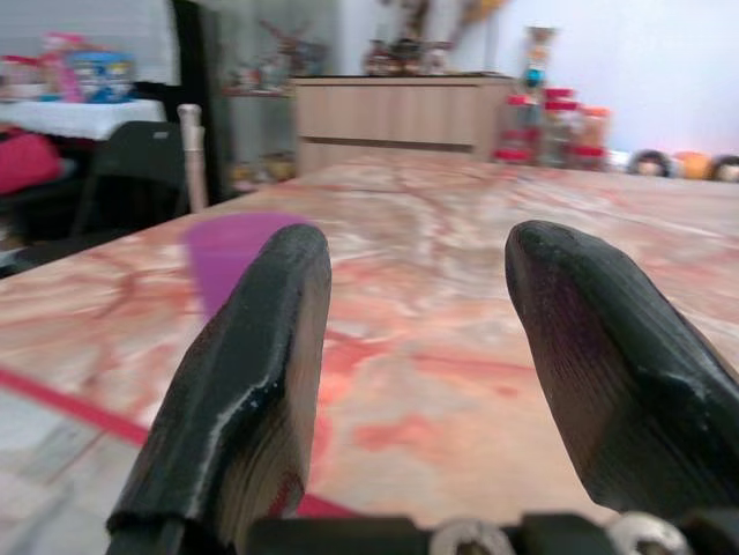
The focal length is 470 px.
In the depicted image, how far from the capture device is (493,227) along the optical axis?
575 millimetres

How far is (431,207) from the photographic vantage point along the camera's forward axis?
663 mm

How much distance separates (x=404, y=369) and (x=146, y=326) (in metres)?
0.19

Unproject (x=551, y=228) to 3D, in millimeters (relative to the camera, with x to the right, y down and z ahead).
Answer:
(34, -8, 88)

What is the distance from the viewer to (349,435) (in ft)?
0.79

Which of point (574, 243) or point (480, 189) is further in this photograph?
point (480, 189)

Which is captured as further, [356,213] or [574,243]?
[356,213]

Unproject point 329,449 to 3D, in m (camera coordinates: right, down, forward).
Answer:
(-0.019, 0.089, 0.230)

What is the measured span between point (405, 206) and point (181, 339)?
414 millimetres

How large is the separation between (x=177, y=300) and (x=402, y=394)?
21.5 centimetres

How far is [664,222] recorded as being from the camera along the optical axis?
59.9cm

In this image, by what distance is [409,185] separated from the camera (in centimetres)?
79.7

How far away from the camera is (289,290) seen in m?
0.07

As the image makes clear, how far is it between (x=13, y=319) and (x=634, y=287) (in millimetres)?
416

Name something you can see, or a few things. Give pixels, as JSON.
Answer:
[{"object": "cup", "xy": [229, 258]}]

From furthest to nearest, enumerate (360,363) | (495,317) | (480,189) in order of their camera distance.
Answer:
(480,189) > (495,317) > (360,363)

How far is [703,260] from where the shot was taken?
1.551 ft

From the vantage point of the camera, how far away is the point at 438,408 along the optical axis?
10.21 inches
